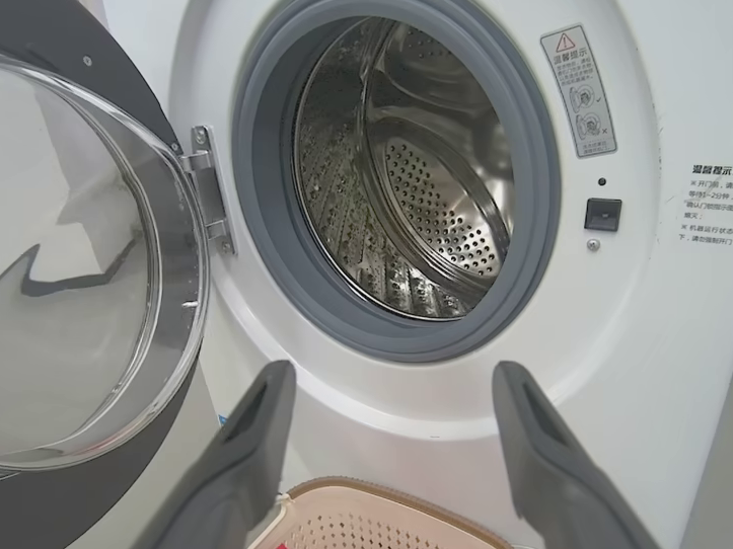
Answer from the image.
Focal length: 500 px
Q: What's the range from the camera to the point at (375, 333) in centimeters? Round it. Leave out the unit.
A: 52
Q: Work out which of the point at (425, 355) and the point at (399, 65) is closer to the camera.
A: point at (425, 355)
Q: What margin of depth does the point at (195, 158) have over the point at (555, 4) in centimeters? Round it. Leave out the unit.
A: 21
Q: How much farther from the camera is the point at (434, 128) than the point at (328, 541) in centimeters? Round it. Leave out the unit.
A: 14
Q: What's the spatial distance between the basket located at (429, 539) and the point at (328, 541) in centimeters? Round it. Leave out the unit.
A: 13
